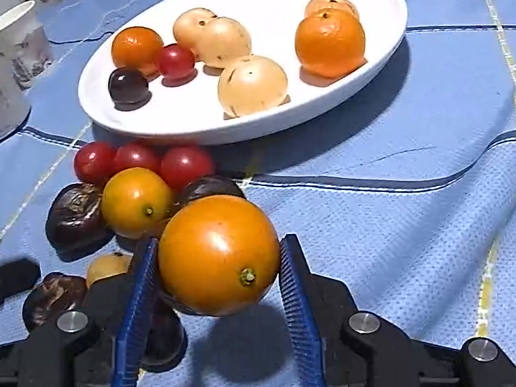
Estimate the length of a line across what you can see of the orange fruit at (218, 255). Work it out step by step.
Actual size ≈ 3.7 cm
Opposite edges: (208, 195), (228, 314)
Apparent size = √((228 - 208)² + (314 - 195)²) = 121 px
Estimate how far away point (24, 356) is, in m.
0.063
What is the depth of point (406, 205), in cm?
17.8
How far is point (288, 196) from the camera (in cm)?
20.5
